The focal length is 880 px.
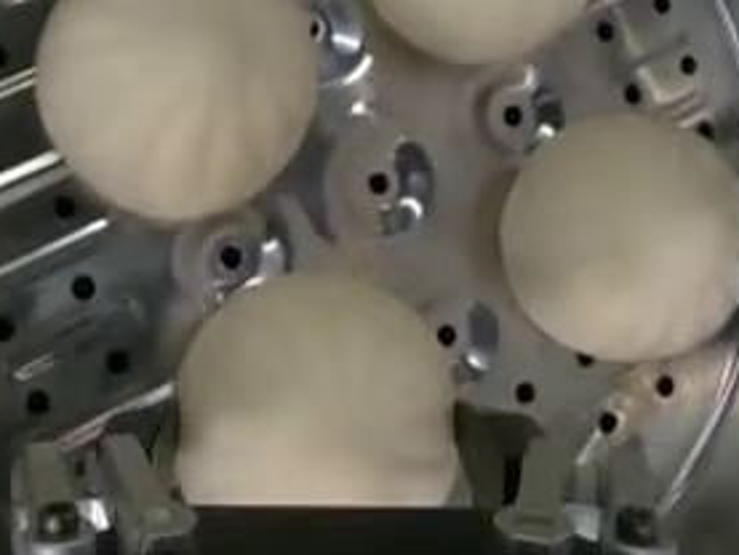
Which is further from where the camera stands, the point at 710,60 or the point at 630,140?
the point at 710,60

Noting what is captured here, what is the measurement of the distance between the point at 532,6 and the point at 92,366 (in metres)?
0.157

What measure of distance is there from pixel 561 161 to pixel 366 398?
3.45 inches

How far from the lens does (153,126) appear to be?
0.657 feet

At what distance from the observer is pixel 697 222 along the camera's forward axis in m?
0.245

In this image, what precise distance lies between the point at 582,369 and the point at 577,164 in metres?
0.069

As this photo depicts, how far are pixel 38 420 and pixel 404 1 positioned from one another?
0.506ft

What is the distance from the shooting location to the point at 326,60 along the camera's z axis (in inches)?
10.24

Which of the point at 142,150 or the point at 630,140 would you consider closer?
the point at 142,150

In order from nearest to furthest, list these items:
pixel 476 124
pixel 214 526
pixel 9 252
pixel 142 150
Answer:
pixel 214 526 < pixel 142 150 < pixel 9 252 < pixel 476 124

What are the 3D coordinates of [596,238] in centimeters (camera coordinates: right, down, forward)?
(6.1, -1.1, 24.7)

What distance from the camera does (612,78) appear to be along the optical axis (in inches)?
11.39

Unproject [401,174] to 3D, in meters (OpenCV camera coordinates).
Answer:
(0.009, -0.032, 0.268)

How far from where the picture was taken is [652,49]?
29.2 cm

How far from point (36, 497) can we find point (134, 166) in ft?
0.278

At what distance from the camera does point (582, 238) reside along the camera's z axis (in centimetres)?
24.9

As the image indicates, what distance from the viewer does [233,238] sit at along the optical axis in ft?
0.826

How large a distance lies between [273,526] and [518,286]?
126 millimetres

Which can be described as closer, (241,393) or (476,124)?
(241,393)

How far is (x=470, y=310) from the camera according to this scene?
27.6cm

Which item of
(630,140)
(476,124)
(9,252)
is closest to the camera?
(9,252)

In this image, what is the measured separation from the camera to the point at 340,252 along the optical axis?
26.3cm

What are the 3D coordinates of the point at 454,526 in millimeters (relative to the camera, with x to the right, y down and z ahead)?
(15, 46, 167)
